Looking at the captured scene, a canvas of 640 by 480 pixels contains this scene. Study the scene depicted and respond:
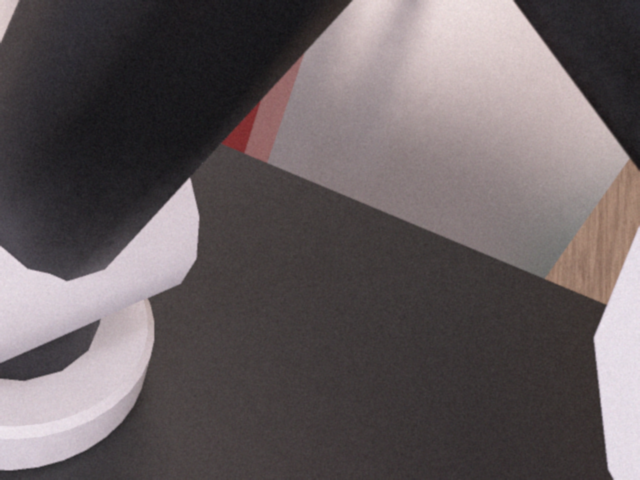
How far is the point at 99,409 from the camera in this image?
0.419 metres

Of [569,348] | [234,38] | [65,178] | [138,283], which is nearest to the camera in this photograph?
[234,38]

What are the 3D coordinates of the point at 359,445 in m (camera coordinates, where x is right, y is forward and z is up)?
(0.022, 0.489, -0.114)

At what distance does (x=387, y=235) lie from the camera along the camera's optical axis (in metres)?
0.621

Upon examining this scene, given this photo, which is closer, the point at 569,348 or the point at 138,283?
the point at 138,283

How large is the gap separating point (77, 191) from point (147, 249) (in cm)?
9.6

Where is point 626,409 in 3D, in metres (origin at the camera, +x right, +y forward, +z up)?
(0.048, 0.138, -0.027)

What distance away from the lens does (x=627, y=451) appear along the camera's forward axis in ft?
0.461

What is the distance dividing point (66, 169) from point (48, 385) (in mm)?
168

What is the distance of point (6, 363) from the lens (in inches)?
15.91

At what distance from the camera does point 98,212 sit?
30.6 cm

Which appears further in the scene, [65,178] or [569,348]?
[569,348]

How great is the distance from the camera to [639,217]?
128.7 cm

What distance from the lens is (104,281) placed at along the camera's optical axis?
37.6cm

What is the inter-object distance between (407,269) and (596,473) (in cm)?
17.6

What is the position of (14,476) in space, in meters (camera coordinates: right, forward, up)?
(-0.145, 0.418, -0.112)

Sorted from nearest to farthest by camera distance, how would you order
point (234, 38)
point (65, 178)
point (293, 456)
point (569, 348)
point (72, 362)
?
point (234, 38)
point (65, 178)
point (72, 362)
point (293, 456)
point (569, 348)

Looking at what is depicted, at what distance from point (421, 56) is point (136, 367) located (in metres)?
1.886

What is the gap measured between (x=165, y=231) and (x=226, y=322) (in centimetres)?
14.5

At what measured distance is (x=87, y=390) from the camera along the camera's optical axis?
1.383 feet

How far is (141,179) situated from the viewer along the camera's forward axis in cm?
28.7

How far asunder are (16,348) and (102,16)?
7.33 inches
